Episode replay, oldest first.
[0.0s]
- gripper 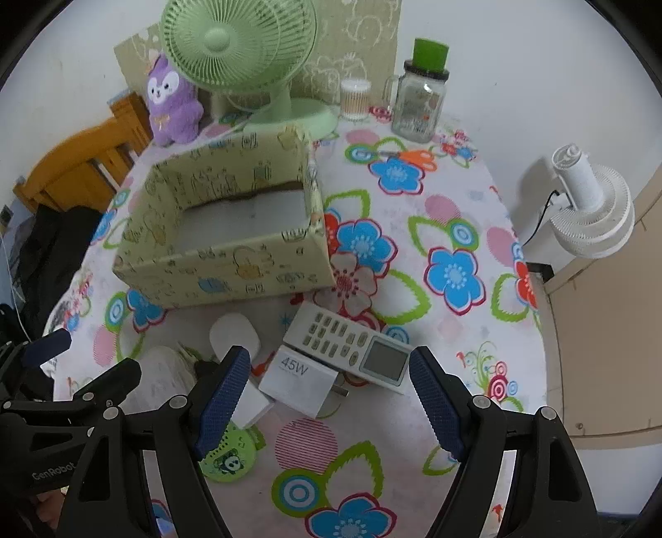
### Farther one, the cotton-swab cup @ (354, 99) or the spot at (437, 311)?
cotton-swab cup @ (354, 99)

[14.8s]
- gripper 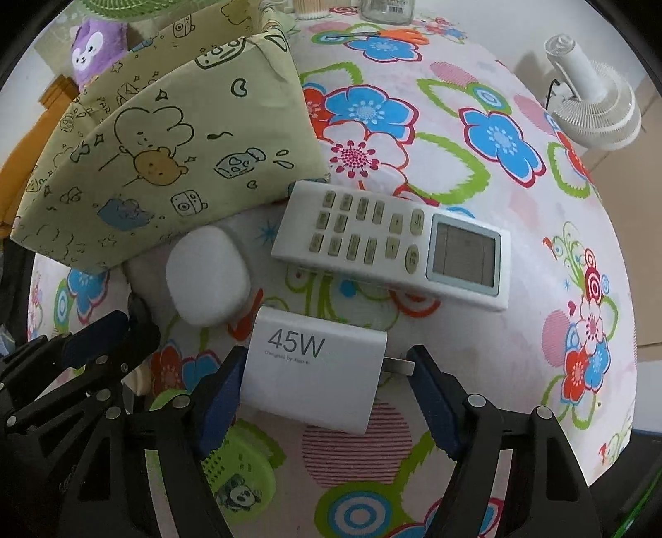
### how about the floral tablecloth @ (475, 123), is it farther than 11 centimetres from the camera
Yes.

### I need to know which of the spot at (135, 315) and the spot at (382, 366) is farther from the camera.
spot at (135, 315)

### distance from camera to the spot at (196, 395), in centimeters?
7.4

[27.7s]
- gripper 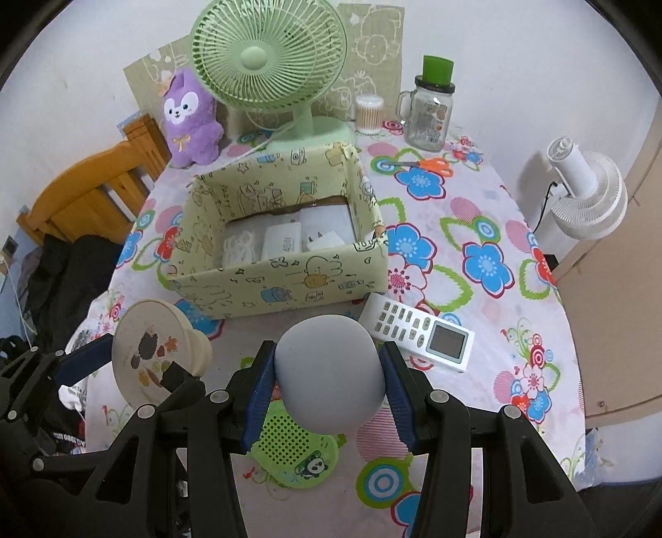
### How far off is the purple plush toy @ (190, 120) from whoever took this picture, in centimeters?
36.6

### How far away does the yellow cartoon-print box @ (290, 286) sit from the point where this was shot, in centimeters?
22.3

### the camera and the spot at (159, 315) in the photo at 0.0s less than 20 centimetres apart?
No.

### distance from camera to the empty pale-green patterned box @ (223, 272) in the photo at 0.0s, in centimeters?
19.3

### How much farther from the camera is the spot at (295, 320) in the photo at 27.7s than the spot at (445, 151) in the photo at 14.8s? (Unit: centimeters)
12.7

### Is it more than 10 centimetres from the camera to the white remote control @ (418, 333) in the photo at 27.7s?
Yes.

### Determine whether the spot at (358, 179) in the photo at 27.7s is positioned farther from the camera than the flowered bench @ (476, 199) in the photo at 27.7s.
No.

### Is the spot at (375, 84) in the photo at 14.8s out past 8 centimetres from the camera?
Yes.

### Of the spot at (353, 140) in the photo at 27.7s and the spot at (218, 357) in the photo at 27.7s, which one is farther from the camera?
spot at (353, 140) in the photo at 27.7s

